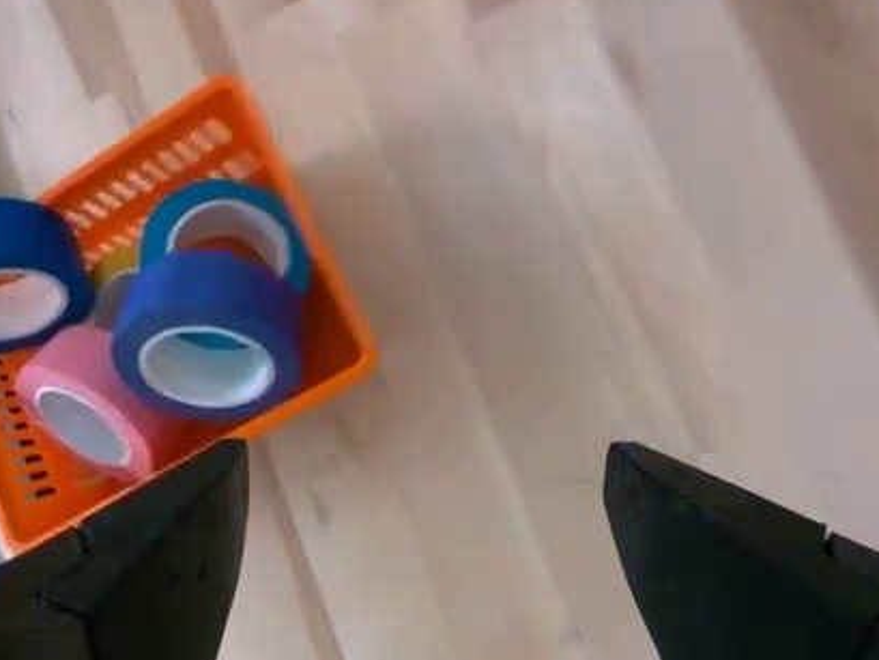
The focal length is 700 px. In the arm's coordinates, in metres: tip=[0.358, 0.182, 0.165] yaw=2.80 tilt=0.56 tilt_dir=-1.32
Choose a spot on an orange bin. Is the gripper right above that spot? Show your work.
Orange bin: at (205, 142)
Where the gripper would land: (543, 459)
Offset right in the picture ≈ -0.110 m
Offset up in the picture ≈ 0.114 m
Picture right, in the arm's axes = (cos(yaw), sin(yaw)) = (cos(2.80), sin(2.80)) = (-0.942, 0.335)
Picture up, in the arm's axes = (-sin(yaw), cos(yaw)) = (-0.335, -0.942)
Move = offset right * picture right + offset up * picture up = -0.110 * (-0.942, 0.335) + 0.114 * (-0.335, -0.942) = (0.065, -0.144) m
New position = tip + move = (0.358, 0.182) + (0.065, -0.144) = (0.423, 0.038) m
Distance to move = sqrt(0.065^2 + (-0.144)^2) = 0.158 m
Lined up (within 0.02 m)? 0.158 >= 0.02, so no
